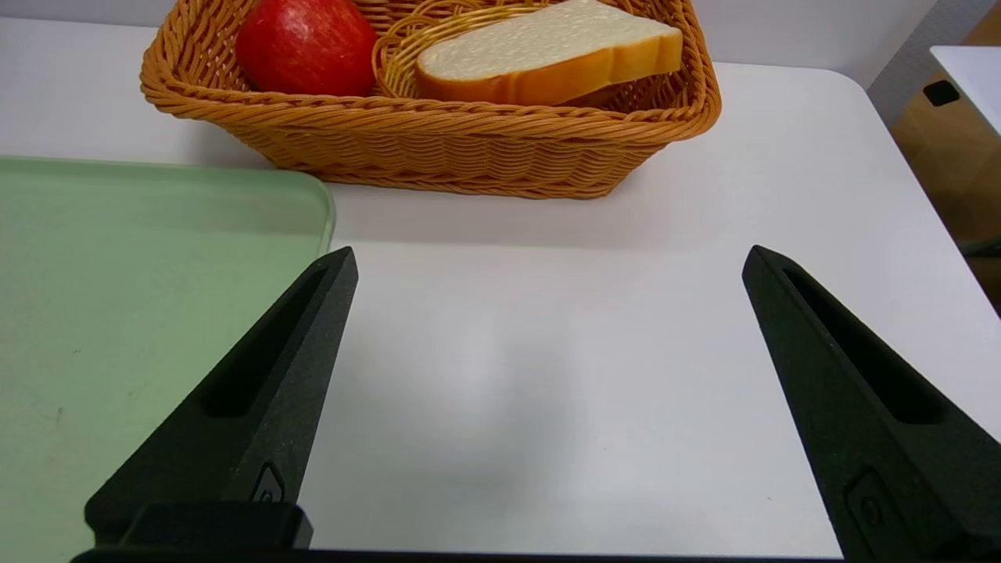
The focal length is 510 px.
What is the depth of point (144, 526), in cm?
5.8
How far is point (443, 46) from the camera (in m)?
0.316
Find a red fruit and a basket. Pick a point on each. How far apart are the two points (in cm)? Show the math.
Red fruit: at (307, 37), depth ≈ 27.8 cm
Basket: at (529, 151), depth ≈ 28.1 cm
Offset across the image ≈ 13.7 cm
Depth offset = 28.1 - 27.8 = 0.3 cm
Total distance = sqrt(offset across the image^2 + depth offset^2) = sqrt(13.7^2 + 0.3^2) = 13.7 cm
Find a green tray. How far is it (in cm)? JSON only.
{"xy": [154, 252], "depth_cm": 29.3}
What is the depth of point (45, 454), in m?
0.226
